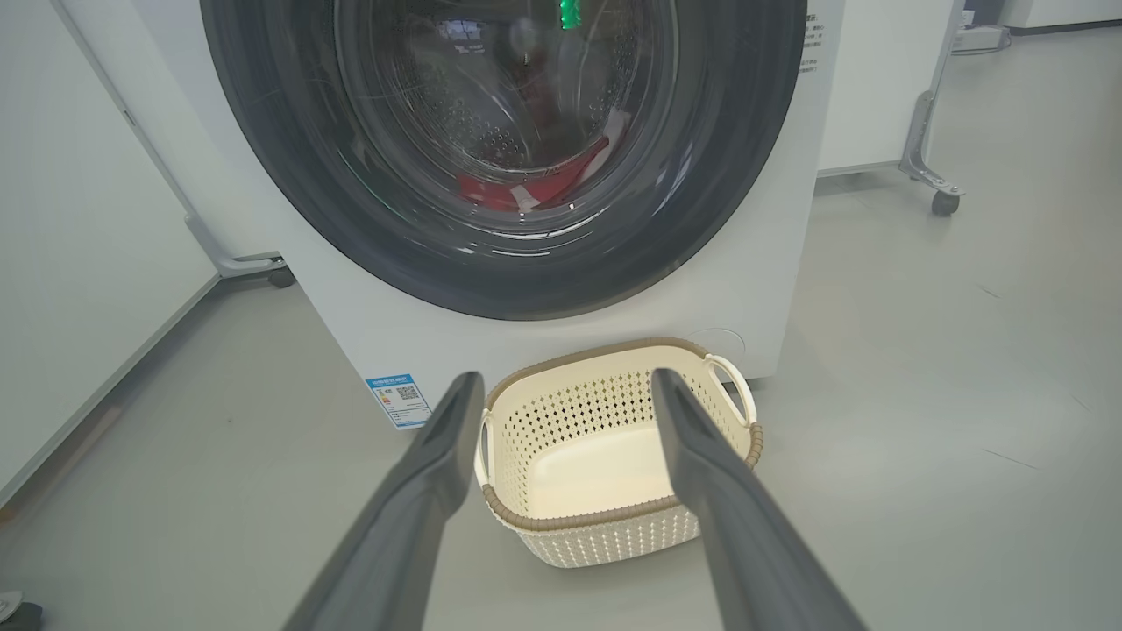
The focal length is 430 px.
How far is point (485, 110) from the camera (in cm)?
43.5
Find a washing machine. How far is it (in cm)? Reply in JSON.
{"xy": [523, 165], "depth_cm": 46.7}
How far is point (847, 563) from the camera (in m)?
0.422
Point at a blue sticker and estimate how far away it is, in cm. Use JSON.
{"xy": [395, 388], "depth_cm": 59.5}
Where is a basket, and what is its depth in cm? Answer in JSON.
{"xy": [571, 470], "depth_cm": 55.0}
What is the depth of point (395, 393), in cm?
59.9
